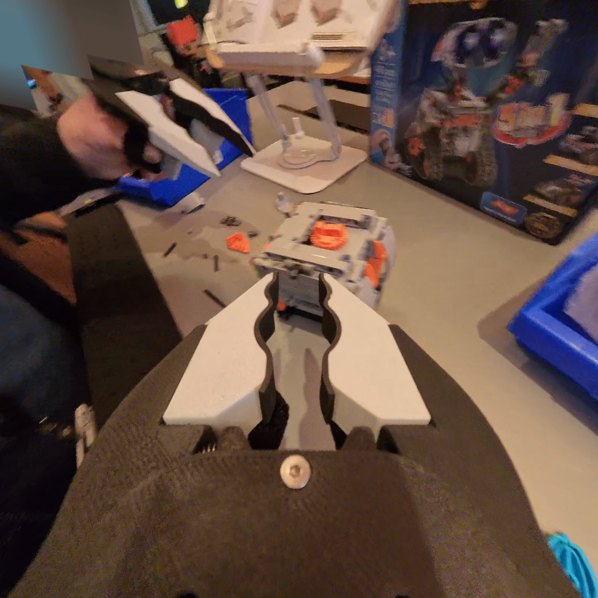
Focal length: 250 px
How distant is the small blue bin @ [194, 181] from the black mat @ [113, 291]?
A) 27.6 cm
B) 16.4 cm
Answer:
A
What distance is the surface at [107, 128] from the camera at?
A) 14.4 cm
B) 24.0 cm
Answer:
B
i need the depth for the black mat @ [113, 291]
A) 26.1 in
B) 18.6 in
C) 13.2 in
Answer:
C
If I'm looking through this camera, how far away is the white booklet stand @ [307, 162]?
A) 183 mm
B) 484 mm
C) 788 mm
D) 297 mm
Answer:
B
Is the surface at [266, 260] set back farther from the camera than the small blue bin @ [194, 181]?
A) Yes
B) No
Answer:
B
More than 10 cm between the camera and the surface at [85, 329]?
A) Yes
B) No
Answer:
A
